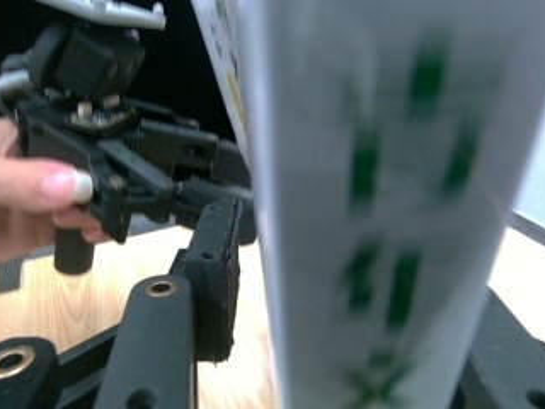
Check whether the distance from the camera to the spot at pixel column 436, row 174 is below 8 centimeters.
Yes
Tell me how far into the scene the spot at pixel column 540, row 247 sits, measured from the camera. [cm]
41.7 centimeters
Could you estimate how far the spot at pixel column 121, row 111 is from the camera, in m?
0.207 meters
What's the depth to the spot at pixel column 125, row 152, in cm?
17.9 centimeters
